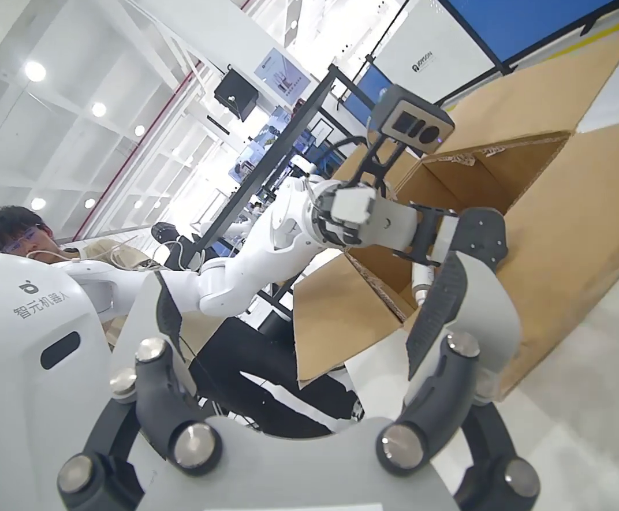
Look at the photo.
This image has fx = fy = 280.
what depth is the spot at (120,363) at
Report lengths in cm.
It's roughly 8.4 cm from the lens.
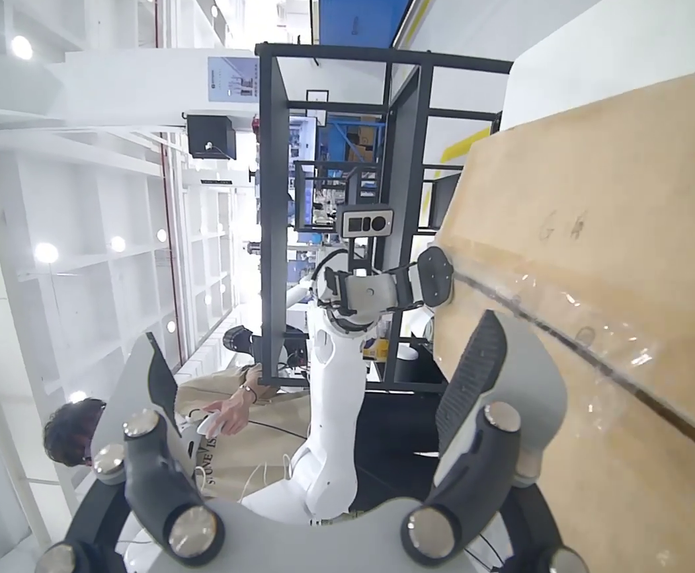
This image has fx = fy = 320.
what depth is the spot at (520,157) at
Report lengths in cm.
It's roughly 22.8 cm from the lens.
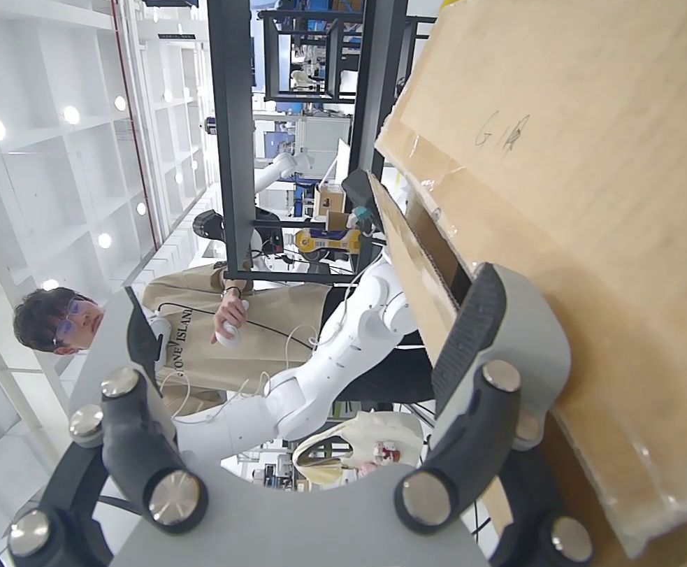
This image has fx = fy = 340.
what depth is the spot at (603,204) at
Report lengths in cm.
It's roughly 10.0 cm from the lens.
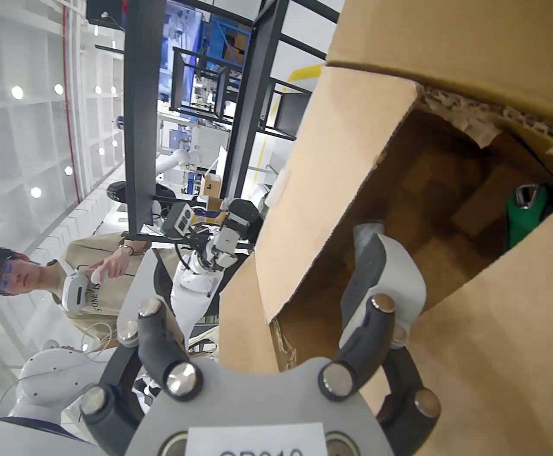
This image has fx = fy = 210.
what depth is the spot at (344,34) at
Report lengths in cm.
It's roughly 14.0 cm from the lens.
